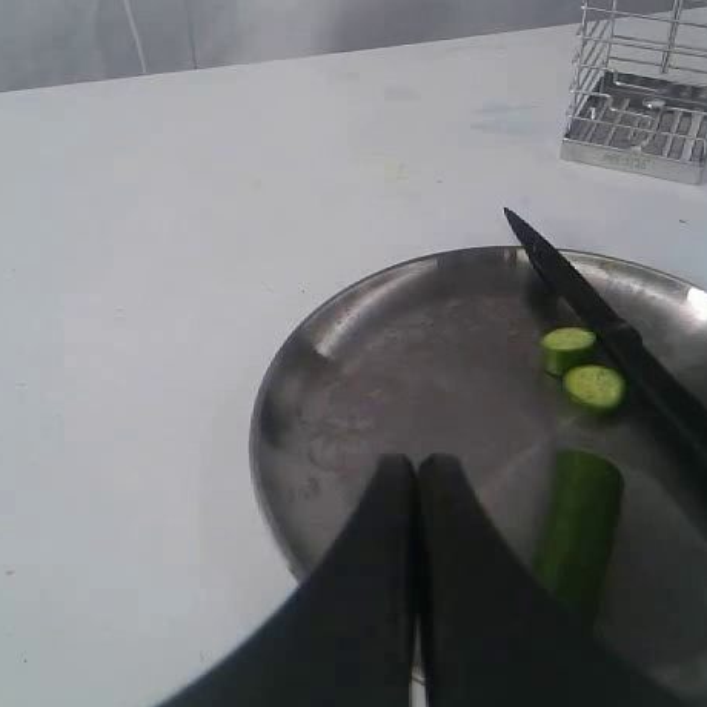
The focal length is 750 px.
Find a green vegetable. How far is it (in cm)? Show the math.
Location: (587, 484)
Edge pixels: (543, 533), (610, 546)
Size in the image = √((610 − 543)² + (546 − 533)²) = 68 px
Physical size ≈ 2.4 cm
Distance from the camera = focal length × physical size ÷ size in the image = 750 × 2.4 ÷ 68 = 26.5 cm
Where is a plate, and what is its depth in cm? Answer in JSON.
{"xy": [417, 365], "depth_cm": 36.9}
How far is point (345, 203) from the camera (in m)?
0.502
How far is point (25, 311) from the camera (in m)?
0.403
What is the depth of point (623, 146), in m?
0.577
